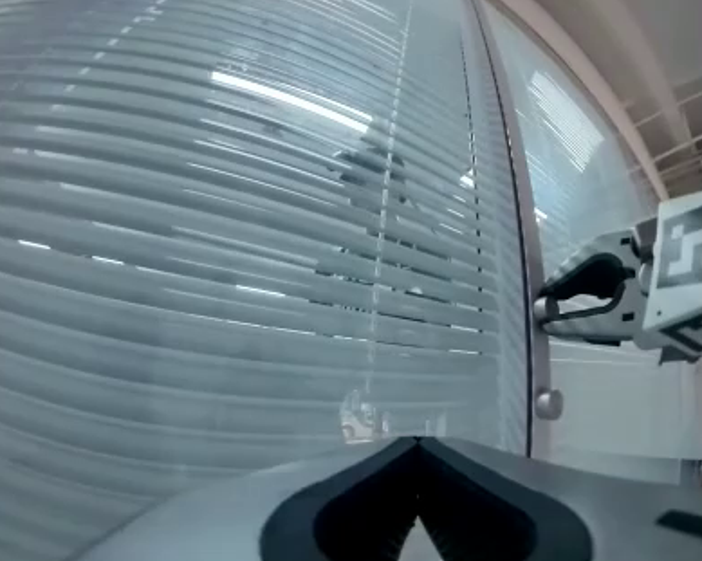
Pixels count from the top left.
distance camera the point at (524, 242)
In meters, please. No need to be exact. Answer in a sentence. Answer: The camera sees the point at (524, 242) at a depth of 0.26 meters.
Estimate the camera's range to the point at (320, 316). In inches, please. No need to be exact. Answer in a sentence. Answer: The point at (320, 316) has a depth from the camera of 7 inches.
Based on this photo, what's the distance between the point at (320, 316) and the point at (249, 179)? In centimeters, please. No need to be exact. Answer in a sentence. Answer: Going straight from the point at (320, 316) to the point at (249, 179) covers 11 centimeters.
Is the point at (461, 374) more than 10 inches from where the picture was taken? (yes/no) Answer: no
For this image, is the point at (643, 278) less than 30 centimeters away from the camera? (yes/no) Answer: yes
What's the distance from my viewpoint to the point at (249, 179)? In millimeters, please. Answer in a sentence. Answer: The depth of the point at (249, 179) is 194 millimeters.
